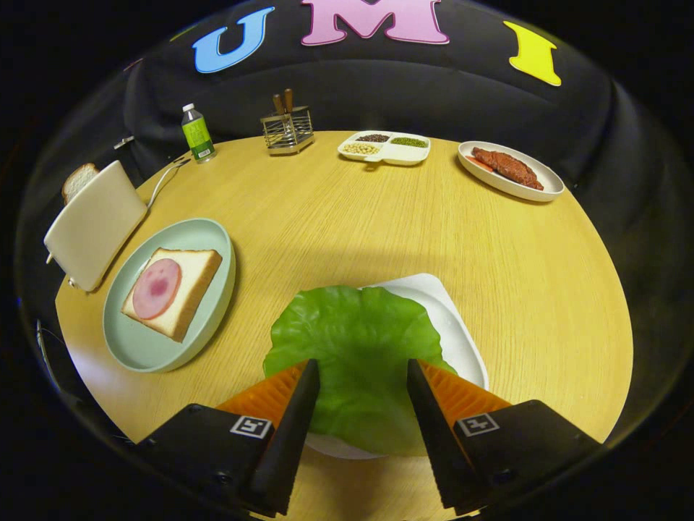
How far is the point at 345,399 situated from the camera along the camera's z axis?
11.5 centimetres

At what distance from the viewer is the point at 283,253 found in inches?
9.26

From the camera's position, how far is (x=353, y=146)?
1.264 ft

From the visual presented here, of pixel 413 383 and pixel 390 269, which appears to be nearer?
pixel 413 383

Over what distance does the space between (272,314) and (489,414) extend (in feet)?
0.569

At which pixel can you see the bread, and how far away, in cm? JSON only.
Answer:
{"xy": [192, 277], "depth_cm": 19.1}

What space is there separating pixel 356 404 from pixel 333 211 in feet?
0.758

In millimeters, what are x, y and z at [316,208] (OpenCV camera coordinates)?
(-38, -74, 286)

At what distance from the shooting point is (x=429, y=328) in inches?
5.60

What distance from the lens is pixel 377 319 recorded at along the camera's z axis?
14.9cm

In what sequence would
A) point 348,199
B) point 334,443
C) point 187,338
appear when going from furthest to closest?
point 348,199 > point 187,338 > point 334,443

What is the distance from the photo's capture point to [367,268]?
0.212 metres

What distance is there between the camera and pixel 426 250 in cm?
22.1

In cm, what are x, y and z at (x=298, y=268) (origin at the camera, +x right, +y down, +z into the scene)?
(-4.6, 0.8, 22.0)

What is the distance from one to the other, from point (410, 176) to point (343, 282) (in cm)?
23.0

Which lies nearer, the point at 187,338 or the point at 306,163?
the point at 187,338

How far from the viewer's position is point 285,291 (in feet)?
0.665

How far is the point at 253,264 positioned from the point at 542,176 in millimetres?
498

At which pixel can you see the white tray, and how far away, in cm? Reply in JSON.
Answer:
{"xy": [454, 325], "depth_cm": 15.8}

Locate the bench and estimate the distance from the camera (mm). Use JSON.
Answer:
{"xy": [345, 210], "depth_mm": 277}
